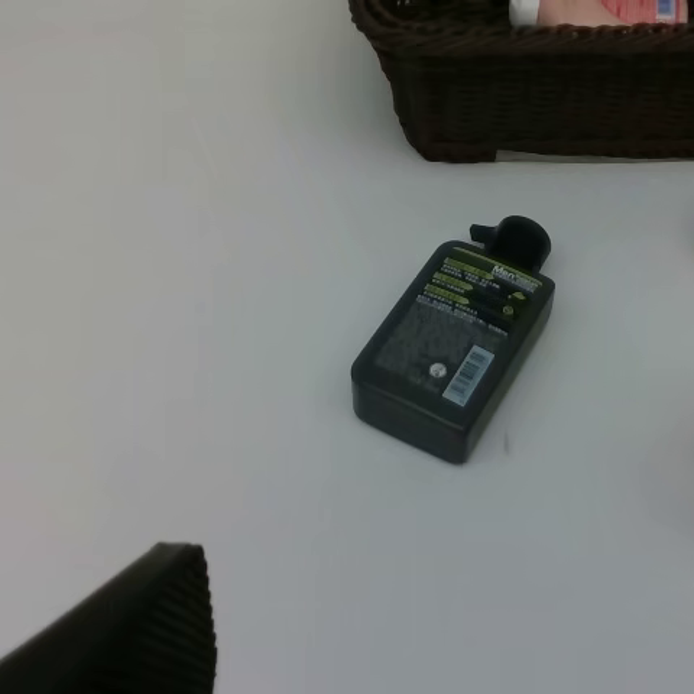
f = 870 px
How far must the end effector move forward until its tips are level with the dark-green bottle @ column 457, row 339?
about 27.7 cm
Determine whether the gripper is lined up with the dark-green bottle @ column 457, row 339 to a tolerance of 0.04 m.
no
